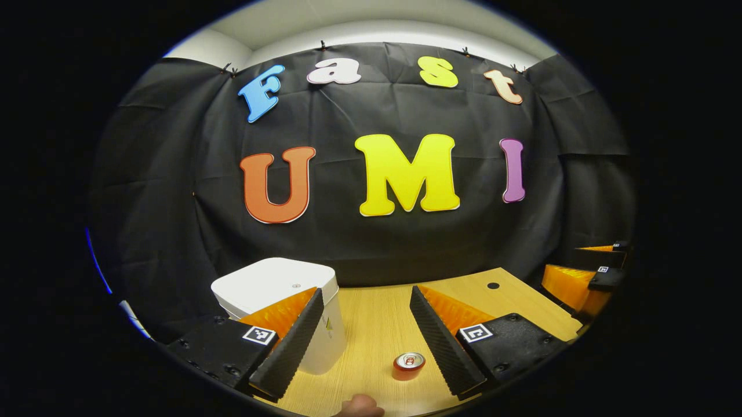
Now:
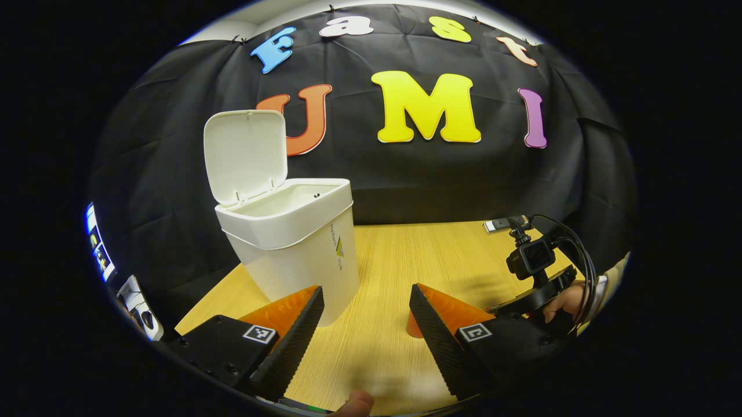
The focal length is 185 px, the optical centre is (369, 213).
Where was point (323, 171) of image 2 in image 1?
[306, 241]
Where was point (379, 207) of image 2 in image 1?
[361, 274]
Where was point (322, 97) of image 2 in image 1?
[306, 161]
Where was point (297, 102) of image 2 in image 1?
[280, 164]
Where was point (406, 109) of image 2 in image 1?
[388, 180]
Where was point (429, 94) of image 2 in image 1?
[411, 161]
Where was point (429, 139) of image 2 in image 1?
[410, 211]
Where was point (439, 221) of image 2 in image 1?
[420, 282]
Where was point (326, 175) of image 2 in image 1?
[310, 248]
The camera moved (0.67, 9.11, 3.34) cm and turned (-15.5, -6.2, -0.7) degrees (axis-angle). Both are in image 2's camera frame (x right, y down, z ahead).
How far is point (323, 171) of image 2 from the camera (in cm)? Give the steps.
Same point in image 1: (306, 241)
Lens distortion: too large to triangulate
Estimated depth ≈ 58.1 cm
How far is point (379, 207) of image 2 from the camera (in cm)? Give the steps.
Same point in image 1: (361, 274)
Lens distortion: too large to triangulate
Estimated depth ≈ 64.2 cm
